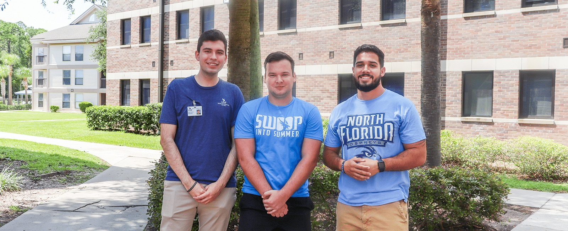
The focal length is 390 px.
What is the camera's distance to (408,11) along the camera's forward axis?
1350 cm

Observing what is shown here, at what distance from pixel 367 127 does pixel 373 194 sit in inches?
18.2

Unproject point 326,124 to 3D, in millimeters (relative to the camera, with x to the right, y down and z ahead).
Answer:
(1418, 300, 12828)

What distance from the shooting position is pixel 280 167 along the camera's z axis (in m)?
2.70

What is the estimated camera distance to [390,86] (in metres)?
14.2

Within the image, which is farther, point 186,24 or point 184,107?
point 186,24

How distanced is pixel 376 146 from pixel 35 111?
52.2 metres

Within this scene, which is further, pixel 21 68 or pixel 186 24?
pixel 21 68

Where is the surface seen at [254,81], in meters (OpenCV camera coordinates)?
(-0.53, -0.62, 6.97)

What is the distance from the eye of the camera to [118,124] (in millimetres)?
18266

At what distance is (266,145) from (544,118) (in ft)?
39.7

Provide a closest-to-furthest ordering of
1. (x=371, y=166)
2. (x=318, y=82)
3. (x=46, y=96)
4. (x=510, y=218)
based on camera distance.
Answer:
(x=371, y=166)
(x=510, y=218)
(x=318, y=82)
(x=46, y=96)

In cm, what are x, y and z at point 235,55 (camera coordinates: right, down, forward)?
(-75, -92, 600)

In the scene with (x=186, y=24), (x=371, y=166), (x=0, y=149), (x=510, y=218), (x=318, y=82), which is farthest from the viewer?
(x=186, y=24)

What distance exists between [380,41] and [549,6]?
512 centimetres

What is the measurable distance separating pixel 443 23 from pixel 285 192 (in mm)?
12337

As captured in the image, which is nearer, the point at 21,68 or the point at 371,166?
the point at 371,166

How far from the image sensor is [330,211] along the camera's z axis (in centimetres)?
444

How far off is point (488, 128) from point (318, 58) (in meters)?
6.59

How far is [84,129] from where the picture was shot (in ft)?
62.1

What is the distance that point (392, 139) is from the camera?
8.79 feet

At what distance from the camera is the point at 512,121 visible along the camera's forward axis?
12148mm

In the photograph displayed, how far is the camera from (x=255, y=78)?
275 inches
